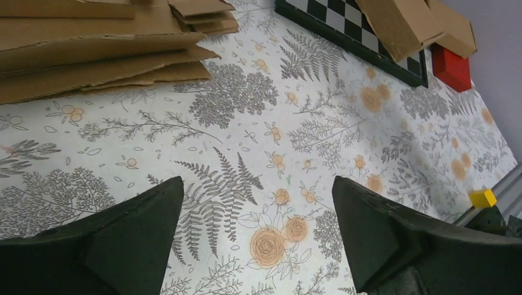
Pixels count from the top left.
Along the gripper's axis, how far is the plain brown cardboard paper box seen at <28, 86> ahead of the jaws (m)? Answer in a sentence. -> Along where the gripper points, the separation between its tips and the plain brown cardboard paper box seen at <28, 86> is 0.075 m.
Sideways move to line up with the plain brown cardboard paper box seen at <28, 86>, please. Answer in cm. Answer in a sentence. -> The left/right displacement of the plain brown cardboard paper box seen at <28, 86> relative to the tool tip is 16.7 cm left.
